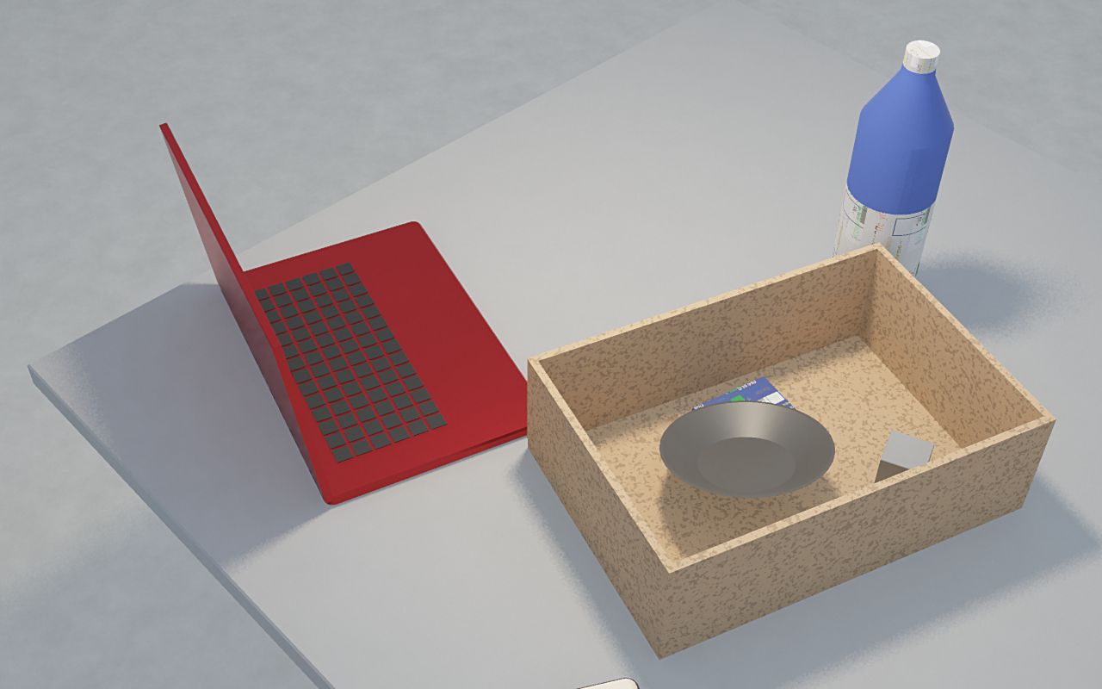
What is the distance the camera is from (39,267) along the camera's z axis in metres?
2.514

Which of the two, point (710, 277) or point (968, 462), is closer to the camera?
point (968, 462)

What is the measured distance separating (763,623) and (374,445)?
0.395 m

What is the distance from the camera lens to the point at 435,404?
1.336 m

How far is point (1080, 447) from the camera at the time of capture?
1.320 metres

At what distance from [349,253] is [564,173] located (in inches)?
11.21

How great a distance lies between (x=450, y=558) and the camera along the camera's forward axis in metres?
1.219

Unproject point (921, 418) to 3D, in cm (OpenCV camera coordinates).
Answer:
(36.1, 7.2, 134.2)

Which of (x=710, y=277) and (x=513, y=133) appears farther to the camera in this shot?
(x=513, y=133)

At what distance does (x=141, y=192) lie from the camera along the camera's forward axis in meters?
2.674

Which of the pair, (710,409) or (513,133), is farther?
(513,133)

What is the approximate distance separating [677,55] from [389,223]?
49.4 cm

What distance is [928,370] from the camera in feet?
4.349

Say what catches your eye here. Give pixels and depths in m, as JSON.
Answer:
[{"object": "laptop", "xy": [368, 352], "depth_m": 1.386}]

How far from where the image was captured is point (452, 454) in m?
1.292

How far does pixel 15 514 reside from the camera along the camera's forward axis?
2104 millimetres

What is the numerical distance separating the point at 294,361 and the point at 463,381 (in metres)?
0.172

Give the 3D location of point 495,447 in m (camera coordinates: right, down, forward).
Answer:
(-0.053, 0.098, 1.314)
